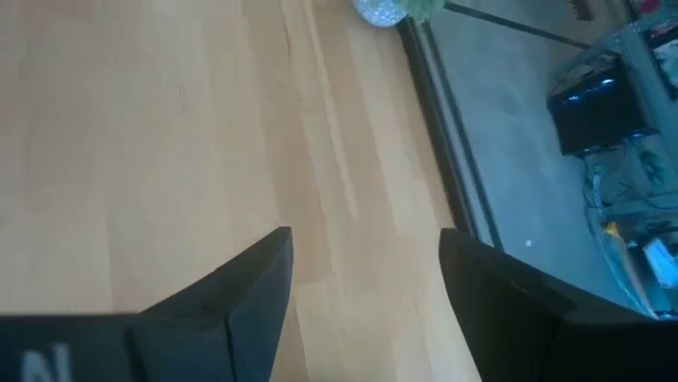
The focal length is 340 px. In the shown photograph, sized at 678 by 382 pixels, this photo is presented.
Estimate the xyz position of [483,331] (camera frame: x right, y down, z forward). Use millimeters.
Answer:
(35, 34, 83)

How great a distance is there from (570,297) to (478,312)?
0.024 metres

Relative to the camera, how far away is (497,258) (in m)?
0.084

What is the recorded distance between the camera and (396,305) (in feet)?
1.223

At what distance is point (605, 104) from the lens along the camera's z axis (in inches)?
96.19

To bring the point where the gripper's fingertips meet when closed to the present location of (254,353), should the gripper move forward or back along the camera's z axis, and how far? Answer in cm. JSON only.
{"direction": "back", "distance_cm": 4.1}

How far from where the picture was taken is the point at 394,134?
1.478 ft

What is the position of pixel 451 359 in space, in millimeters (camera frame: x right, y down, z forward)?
(127, 190, 387)

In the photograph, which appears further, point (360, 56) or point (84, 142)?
point (360, 56)

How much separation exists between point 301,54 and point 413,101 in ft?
0.566

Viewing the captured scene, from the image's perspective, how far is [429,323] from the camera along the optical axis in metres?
0.386

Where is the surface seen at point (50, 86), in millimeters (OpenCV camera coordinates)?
(-229, -82, 272)

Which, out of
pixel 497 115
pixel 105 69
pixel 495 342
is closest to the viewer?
pixel 495 342

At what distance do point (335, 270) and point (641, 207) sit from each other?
3.161 meters

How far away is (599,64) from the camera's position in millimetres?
2622

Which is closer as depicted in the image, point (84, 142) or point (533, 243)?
point (84, 142)

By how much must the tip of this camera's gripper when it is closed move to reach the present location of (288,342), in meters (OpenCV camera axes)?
(-0.055, 0.116, 0.196)

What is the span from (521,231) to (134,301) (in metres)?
2.168

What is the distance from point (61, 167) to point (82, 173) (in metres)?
0.013

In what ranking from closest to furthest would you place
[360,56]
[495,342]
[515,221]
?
[495,342]
[360,56]
[515,221]

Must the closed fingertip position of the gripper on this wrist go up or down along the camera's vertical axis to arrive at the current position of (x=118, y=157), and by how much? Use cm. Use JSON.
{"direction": "up", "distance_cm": 4.5}

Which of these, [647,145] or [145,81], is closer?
[145,81]

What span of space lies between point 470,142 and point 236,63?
6.222 feet

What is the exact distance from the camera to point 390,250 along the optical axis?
15.34 inches

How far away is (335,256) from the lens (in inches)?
13.93

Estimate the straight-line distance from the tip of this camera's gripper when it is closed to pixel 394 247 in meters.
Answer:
0.294

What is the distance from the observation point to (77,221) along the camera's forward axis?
0.836 feet
